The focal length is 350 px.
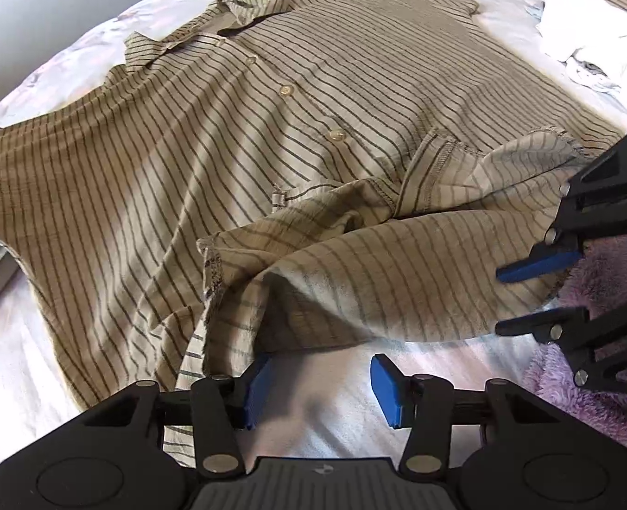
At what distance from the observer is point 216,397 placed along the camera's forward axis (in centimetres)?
8.4

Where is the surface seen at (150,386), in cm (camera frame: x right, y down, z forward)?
(-4.7, 3.6, 8.4)

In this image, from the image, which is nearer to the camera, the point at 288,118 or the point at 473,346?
the point at 473,346

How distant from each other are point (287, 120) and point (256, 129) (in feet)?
0.11

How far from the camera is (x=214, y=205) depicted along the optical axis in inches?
11.33

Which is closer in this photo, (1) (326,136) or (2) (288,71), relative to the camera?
(1) (326,136)

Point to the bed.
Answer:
(6, 388)

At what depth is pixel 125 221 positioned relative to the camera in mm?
295

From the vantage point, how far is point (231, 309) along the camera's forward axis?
0.18m

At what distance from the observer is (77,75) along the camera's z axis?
21.44 inches

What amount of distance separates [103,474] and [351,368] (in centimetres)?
18.1

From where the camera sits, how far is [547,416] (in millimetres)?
63

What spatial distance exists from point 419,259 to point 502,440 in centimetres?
15.2

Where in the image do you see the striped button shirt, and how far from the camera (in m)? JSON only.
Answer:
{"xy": [275, 124], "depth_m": 0.330}

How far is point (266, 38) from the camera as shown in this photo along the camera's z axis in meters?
0.44

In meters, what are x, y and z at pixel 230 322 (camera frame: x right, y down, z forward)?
(-0.044, 0.035, 0.176)

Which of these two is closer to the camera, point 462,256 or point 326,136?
point 462,256

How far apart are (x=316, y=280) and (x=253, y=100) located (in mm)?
267

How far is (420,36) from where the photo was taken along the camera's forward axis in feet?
1.32
